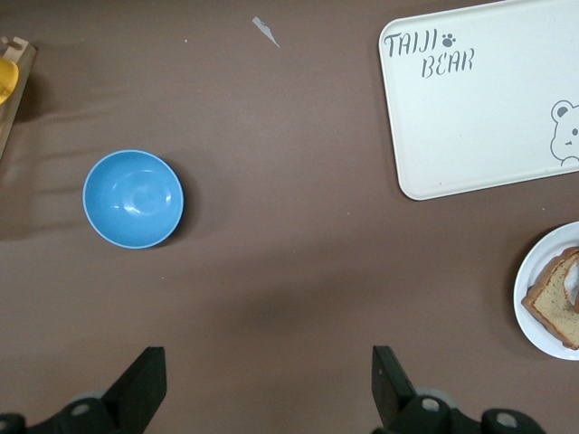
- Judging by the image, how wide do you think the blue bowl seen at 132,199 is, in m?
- 0.130 meters
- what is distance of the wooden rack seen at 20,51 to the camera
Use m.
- 0.471 meters
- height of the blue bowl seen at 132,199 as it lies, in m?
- 0.046 meters
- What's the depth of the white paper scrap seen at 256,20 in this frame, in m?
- 0.500 meters
